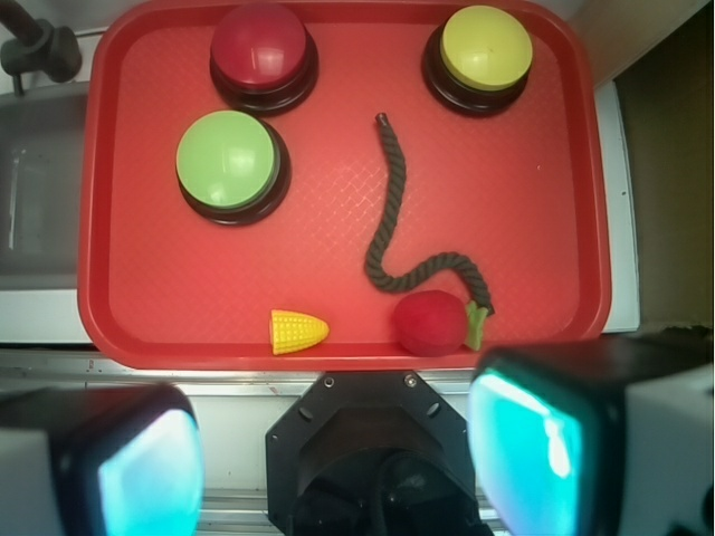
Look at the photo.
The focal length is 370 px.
> Is the distance from the camera to the spot located at x=430, y=323 greater than the distance to the tray located at x=537, y=222? (yes/no)
no
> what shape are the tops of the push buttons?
round and domed
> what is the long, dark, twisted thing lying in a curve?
it's a piece of rope.
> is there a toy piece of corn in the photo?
yes, there's a small yellow one near the front edge of the tray.
